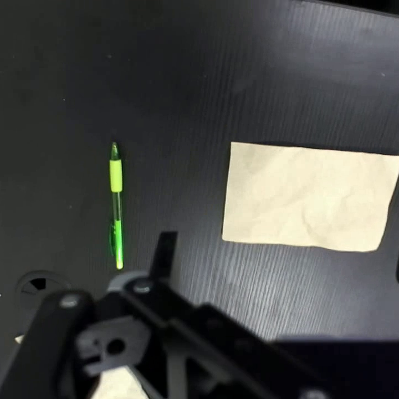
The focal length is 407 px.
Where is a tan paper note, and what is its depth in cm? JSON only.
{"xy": [310, 197], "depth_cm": 41.8}
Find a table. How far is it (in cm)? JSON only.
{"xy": [175, 182], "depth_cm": 41.4}
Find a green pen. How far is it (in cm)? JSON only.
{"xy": [118, 207], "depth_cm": 42.3}
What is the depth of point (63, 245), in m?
0.45
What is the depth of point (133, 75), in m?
0.38
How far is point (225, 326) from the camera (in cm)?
9.1
